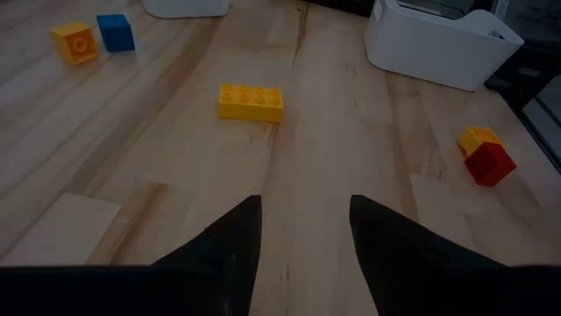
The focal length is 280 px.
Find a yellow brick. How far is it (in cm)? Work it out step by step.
Position in the image: (252, 104)
Endpoints: (219, 100), (282, 105)
Apparent span = sqrt((282 - 219)**2 + (105 - 100)**2) = 63 px
Actual span ~ 6.1 cm
Distance = focal length * actual span / apparent span = 280 * 6.1 / 63 = 27.1 cm
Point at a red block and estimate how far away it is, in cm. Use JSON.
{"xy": [489, 163], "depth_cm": 27.8}
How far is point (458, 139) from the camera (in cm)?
33.9
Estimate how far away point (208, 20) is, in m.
0.430
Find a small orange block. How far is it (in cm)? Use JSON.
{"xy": [73, 36], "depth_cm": 28.5}
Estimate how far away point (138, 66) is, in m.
0.318
